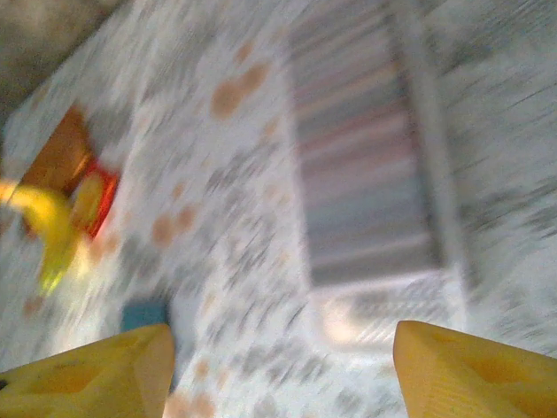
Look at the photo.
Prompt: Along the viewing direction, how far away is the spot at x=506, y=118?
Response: 233 mm

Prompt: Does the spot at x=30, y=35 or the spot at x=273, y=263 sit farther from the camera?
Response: the spot at x=30, y=35

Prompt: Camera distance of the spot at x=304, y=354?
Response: 293 mm

